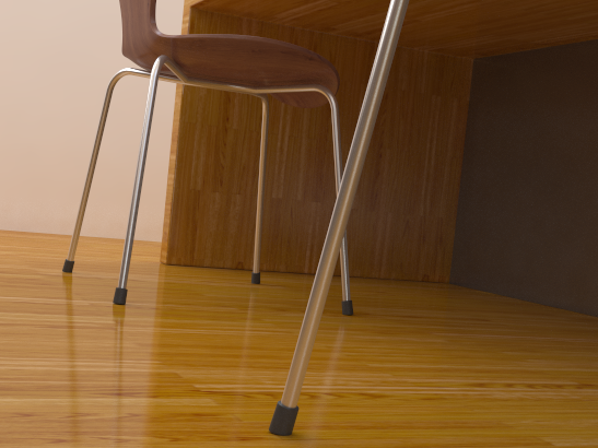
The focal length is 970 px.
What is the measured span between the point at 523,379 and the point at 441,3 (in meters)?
0.94

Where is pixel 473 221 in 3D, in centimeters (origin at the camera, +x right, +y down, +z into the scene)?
(42, -1, 232)

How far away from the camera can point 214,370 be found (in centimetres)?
93

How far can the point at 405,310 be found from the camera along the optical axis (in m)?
1.66

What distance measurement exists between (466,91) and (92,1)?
113cm

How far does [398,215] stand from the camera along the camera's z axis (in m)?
2.33

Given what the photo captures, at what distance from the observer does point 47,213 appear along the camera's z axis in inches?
110

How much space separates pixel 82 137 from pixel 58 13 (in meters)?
0.35

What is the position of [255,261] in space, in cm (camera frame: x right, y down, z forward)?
(-8, 7, 187)

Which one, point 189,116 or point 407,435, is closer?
point 407,435

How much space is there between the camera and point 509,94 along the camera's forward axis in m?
2.23

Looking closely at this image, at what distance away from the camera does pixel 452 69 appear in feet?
7.75

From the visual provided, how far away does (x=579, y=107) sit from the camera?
2001 mm

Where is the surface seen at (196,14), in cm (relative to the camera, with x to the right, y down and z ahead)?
(-22, -45, 210)

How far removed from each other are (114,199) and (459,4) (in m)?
1.40

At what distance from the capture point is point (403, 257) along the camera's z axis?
2.34m

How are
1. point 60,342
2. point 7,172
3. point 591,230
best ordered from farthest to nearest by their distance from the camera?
1. point 7,172
2. point 591,230
3. point 60,342

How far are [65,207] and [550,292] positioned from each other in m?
1.44

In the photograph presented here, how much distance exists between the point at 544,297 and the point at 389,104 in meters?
0.59

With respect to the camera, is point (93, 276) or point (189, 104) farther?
point (189, 104)

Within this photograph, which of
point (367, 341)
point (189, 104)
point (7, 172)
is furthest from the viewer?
point (7, 172)

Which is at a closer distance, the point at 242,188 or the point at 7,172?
the point at 242,188

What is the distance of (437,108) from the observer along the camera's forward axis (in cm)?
235
